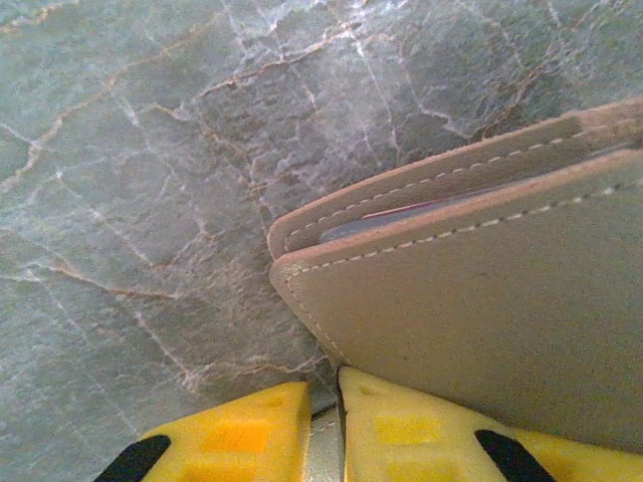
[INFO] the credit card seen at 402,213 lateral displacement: 0.014 m right
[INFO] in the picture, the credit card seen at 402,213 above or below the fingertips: above
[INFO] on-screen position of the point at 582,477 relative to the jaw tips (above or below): below
